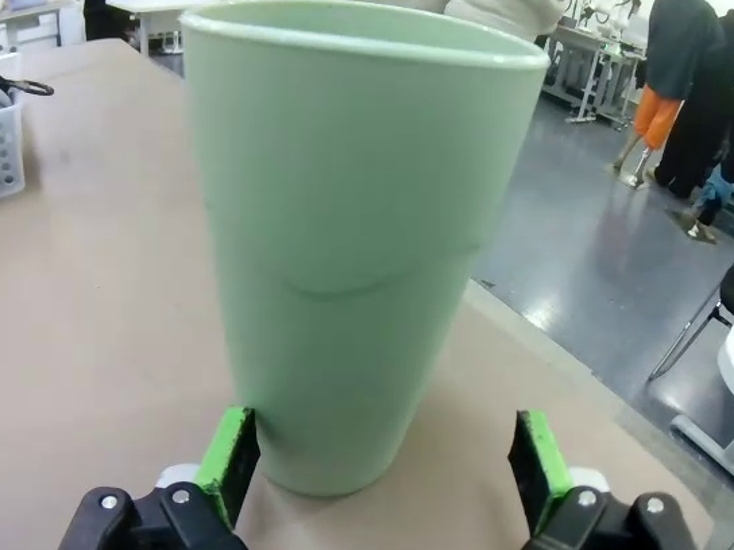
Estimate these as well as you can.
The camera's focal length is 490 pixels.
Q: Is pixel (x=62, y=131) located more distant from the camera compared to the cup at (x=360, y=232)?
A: Yes.
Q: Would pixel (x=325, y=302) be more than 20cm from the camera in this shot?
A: No.
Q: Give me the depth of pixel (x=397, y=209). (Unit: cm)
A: 9.1cm.
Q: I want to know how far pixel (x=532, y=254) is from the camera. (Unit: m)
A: 2.121m.
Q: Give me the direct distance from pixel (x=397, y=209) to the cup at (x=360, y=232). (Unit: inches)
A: 0.3in.
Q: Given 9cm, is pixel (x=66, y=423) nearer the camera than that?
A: No.
